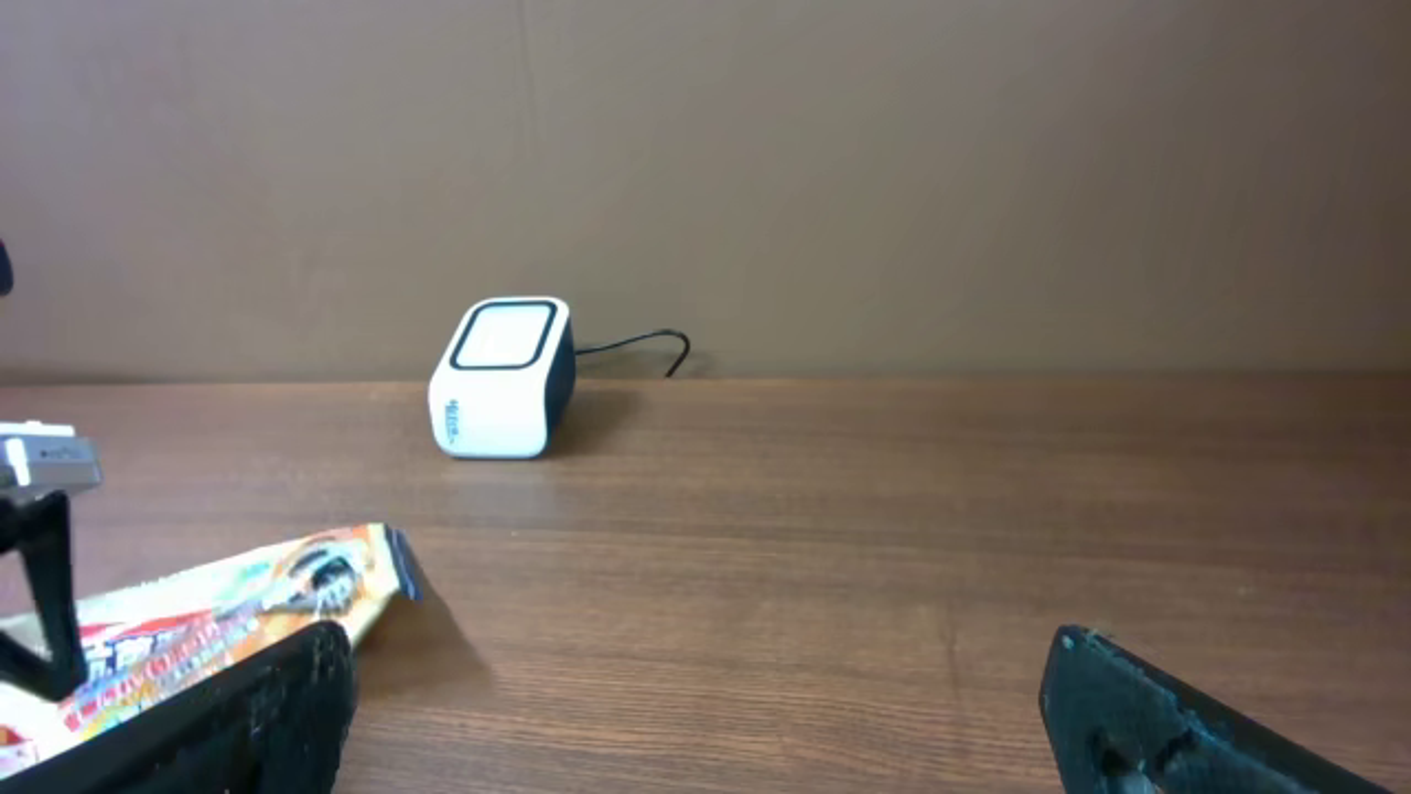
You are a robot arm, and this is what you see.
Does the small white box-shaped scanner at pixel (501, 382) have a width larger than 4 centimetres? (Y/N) Y.
